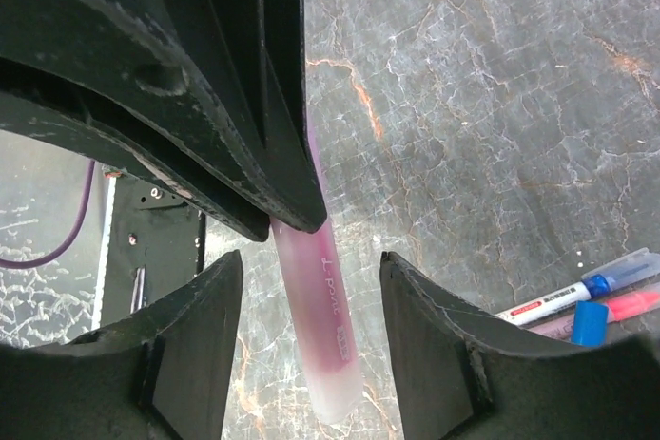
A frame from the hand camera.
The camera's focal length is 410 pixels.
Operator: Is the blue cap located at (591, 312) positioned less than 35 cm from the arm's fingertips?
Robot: Yes
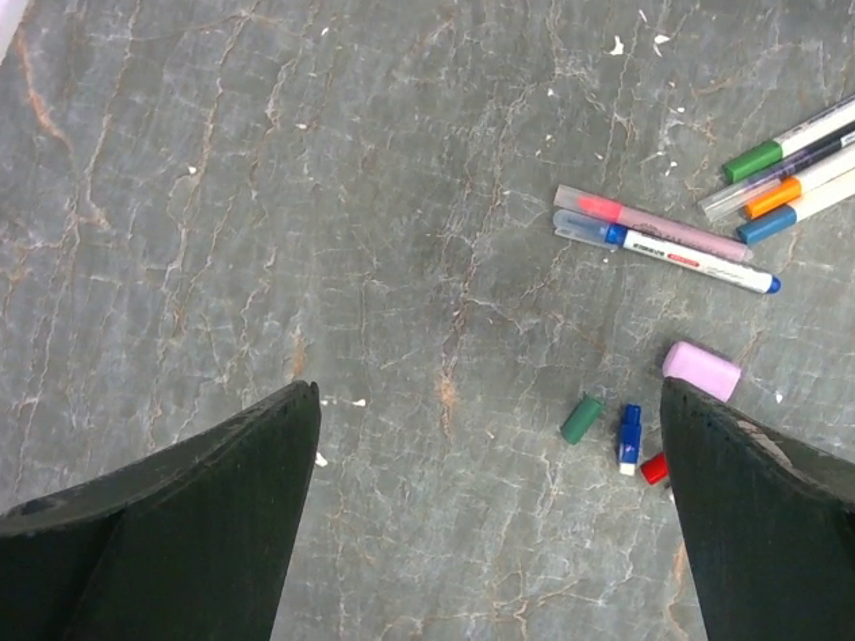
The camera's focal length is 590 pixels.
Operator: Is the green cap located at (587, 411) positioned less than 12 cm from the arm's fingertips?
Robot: No
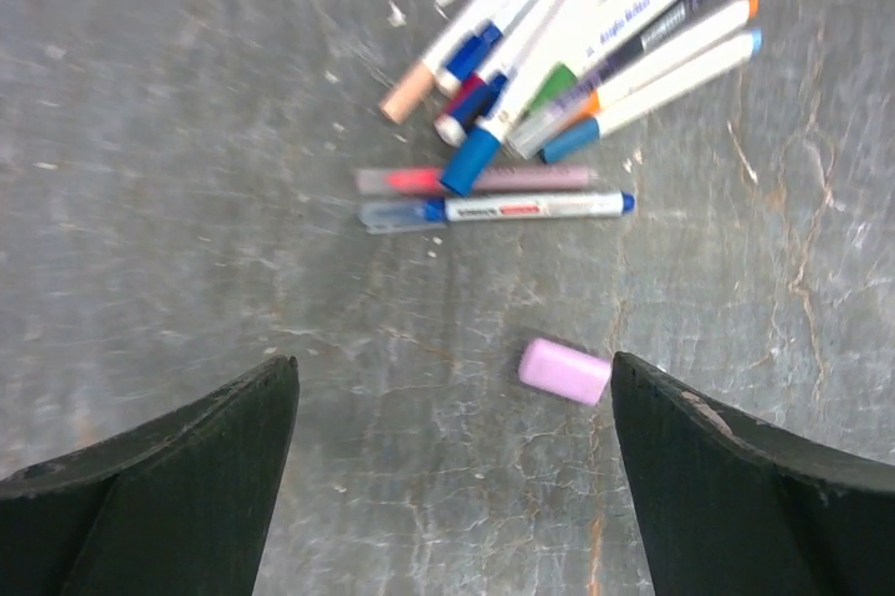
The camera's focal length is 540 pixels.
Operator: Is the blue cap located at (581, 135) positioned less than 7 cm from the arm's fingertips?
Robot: No
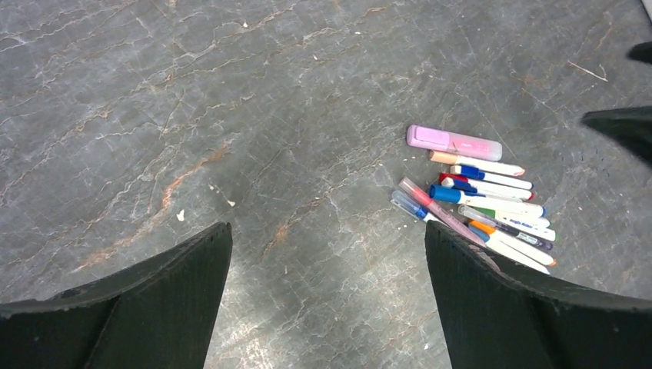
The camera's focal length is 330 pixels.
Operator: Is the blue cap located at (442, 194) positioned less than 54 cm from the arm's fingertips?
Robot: Yes
